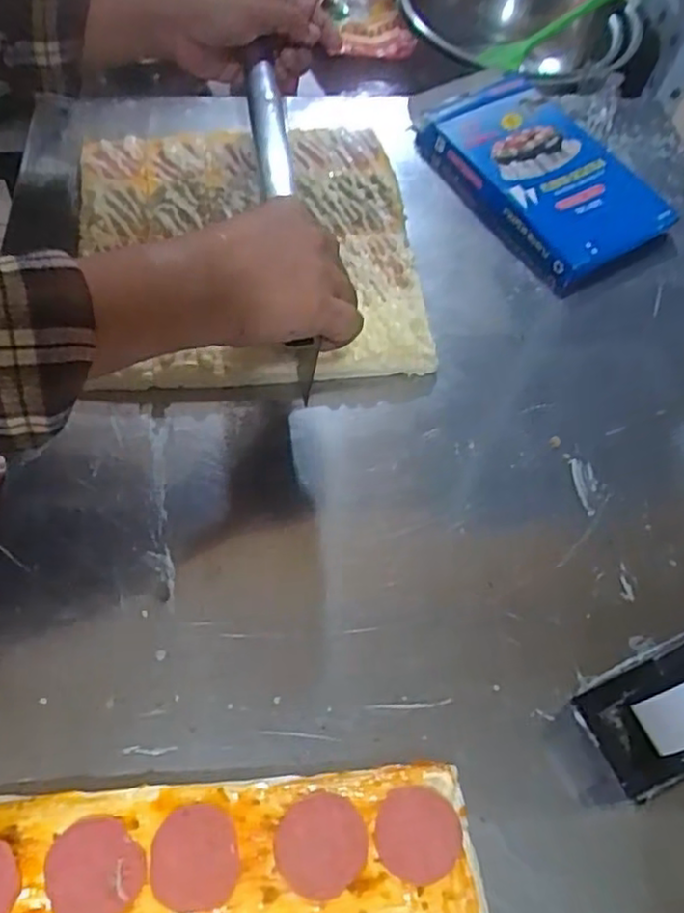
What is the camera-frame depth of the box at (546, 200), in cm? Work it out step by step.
Edges: (457, 99), (620, 262)
Real size parallel to the image plane ≈ 20.5 cm
Size in the image = √((620 - 457)² + (262 - 99)²) = 231 px
Focal length ≈ 700 px
Distance from the camera = focal length · real size / size in the image = 700 · 20.5 / 231 = 62.1 cm
